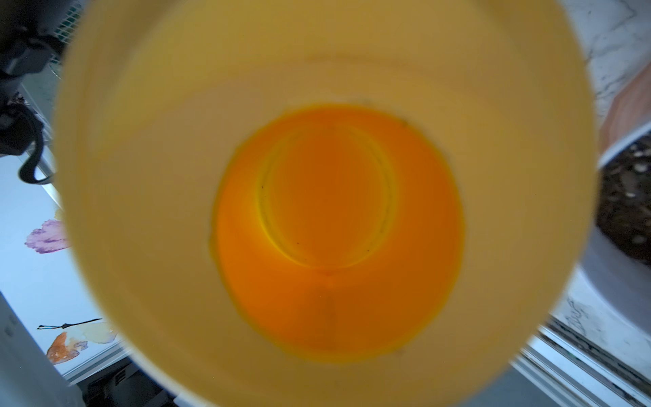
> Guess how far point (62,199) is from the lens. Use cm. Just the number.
7.5
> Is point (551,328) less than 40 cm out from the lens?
yes
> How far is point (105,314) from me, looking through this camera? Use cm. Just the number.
6.9
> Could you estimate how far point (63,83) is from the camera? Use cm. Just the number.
8.0
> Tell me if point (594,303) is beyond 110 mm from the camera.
yes
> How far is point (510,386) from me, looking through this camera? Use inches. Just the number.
12.7
